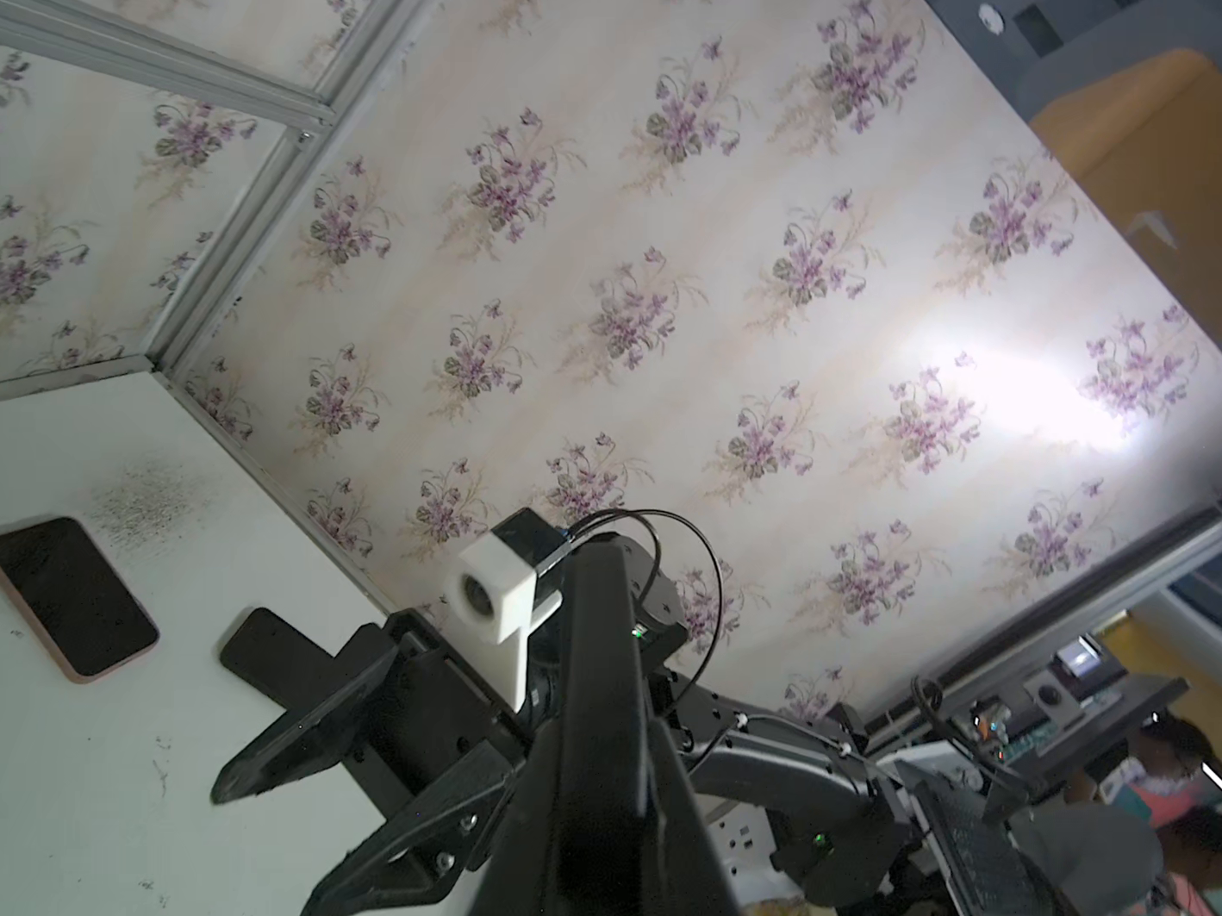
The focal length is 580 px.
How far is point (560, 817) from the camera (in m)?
0.068
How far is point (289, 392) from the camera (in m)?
0.829
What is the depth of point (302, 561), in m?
0.745
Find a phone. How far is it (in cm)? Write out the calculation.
Pixel: (95, 628)
Endpoints: (24, 529), (121, 664)
Size in pixels = √((121 − 24)² + (664 − 529)²) = 166 px
Actual size ≈ 14.8 cm
Depth = focal length × actual size / size in pixels = 580 × 14.8 / 166 = 51.7 cm
